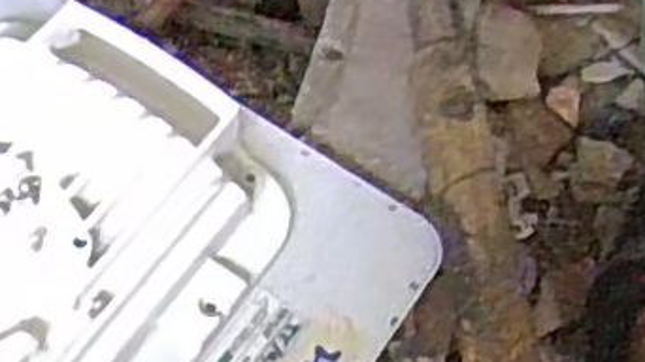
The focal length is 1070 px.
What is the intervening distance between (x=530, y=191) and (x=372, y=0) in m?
0.39

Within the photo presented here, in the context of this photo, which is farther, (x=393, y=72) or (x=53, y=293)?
(x=393, y=72)

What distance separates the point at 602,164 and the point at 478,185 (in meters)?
0.46

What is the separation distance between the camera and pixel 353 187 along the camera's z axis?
0.50 meters

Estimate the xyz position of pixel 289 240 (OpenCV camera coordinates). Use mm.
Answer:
(-15, 27, 478)

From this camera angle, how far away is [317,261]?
1.561 ft

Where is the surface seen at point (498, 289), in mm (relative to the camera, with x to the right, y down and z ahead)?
(75, 46, 457)

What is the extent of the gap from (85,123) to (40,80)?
1.22 inches

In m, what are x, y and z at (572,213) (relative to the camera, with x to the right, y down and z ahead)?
(0.206, 0.028, 0.891)

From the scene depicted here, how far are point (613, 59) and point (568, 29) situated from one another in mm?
48

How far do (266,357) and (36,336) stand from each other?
9.8 cm

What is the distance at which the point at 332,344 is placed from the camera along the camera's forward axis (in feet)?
1.50

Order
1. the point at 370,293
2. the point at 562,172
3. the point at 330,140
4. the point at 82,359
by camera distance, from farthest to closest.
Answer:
the point at 562,172, the point at 330,140, the point at 370,293, the point at 82,359

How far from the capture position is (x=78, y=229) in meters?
0.43

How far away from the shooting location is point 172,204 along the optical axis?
0.44m

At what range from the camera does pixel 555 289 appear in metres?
0.85

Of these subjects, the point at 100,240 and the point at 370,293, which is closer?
the point at 100,240

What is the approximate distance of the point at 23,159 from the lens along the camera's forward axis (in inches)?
17.42

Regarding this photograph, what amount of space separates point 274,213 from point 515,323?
11.6 centimetres

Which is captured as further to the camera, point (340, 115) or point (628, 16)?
point (628, 16)

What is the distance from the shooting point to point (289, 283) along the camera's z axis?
468 millimetres

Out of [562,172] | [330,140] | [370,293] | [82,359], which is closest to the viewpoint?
[82,359]

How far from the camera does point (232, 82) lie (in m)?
0.95
